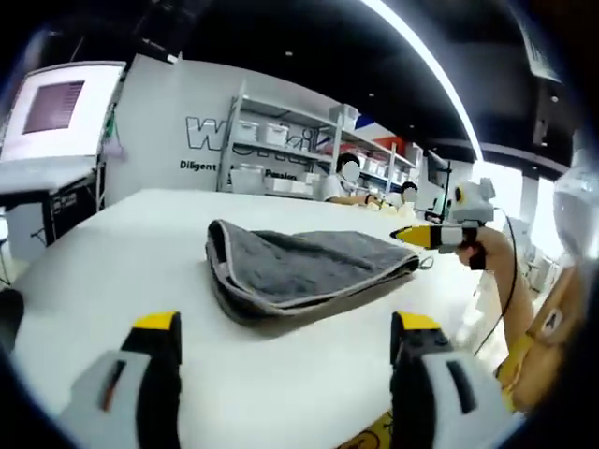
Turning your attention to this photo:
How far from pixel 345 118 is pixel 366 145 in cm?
92.8

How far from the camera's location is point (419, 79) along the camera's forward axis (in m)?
2.02

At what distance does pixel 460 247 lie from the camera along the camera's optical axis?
0.674ft

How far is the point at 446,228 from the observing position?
0.672 ft

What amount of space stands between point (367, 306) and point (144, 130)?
2.90 metres

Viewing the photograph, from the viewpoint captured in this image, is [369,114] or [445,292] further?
[369,114]

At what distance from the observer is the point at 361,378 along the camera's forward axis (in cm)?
11.4

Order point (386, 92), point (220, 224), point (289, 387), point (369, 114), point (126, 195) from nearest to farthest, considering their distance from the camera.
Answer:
1. point (289, 387)
2. point (220, 224)
3. point (126, 195)
4. point (386, 92)
5. point (369, 114)

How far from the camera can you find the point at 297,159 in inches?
123.44

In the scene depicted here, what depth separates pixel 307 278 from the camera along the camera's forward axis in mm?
220

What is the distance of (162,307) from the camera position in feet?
0.51

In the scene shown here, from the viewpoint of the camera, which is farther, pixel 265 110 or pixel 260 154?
pixel 260 154

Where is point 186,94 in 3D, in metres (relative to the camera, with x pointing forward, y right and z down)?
(1.963, -1.489, -1.777)

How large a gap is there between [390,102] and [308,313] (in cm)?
424.1

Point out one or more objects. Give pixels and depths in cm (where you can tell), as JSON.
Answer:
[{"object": "white table", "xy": [122, 253]}, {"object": "grey towel", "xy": [299, 267], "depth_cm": 24.0}]

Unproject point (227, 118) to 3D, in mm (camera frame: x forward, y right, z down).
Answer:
(2406, -960, -1514)

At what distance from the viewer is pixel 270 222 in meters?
0.59

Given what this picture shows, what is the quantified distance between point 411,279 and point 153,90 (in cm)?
312.0
